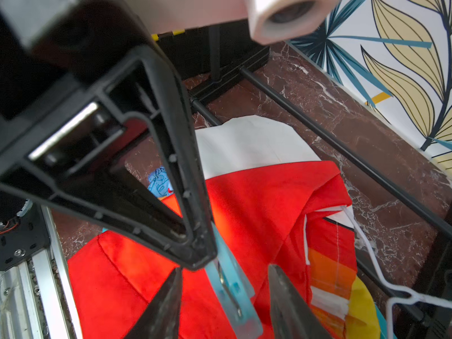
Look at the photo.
Give the distance from the end effector fingertips to the teal clothespin seen at x=229, y=280.
Around 0.4 inches to the teal clothespin seen at x=229, y=280.

